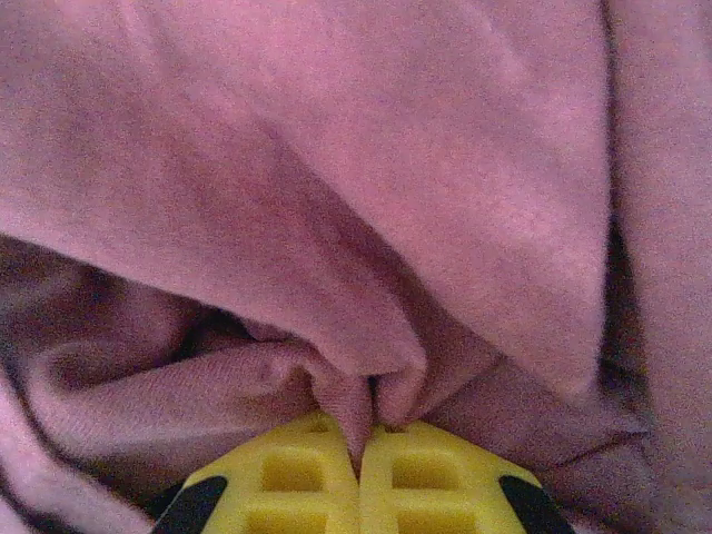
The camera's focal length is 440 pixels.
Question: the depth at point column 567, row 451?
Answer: Point column 567, row 451 sits about 8.1cm away.

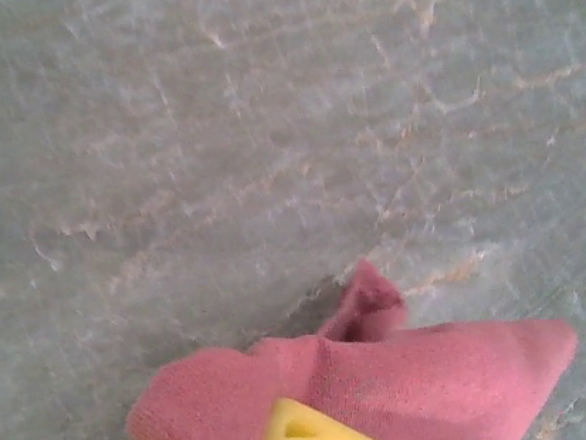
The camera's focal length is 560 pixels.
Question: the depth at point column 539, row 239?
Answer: Point column 539, row 239 sits about 35.0cm away.

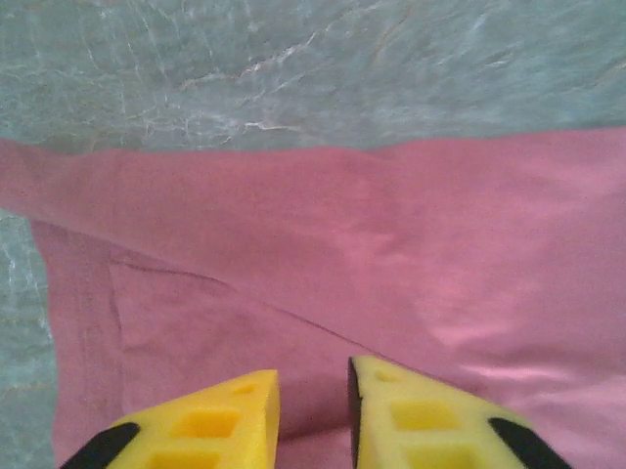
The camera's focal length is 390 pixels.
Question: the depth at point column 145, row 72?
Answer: Point column 145, row 72 sits about 17.0cm away.

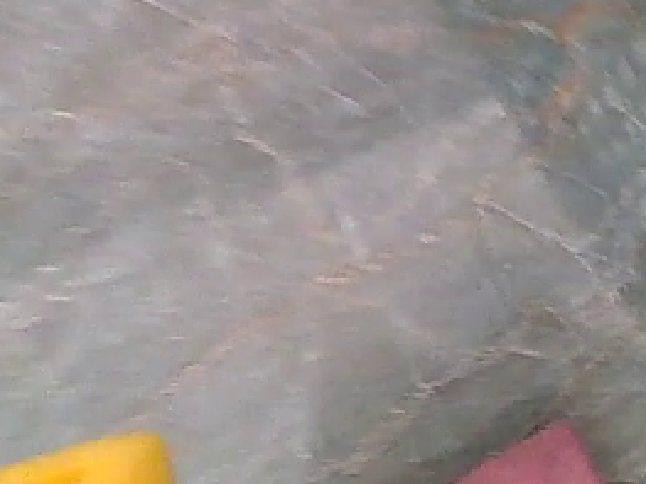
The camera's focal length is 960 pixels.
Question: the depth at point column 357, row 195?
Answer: Point column 357, row 195 sits about 19.1cm away.

